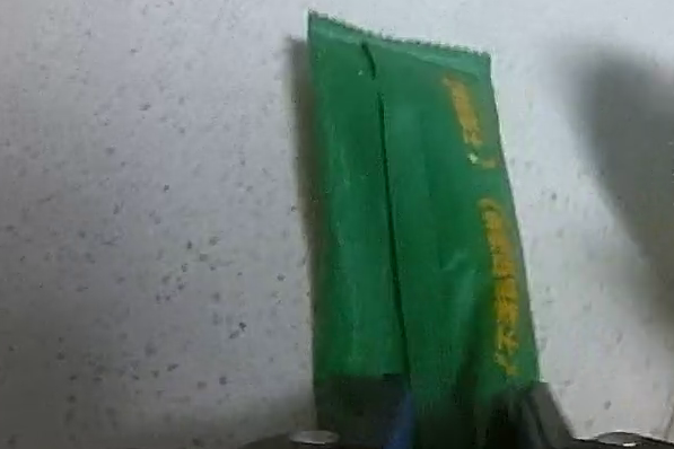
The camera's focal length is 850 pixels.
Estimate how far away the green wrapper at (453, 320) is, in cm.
18.4
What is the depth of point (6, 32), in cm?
23.1
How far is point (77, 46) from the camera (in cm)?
23.3
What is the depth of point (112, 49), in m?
0.235
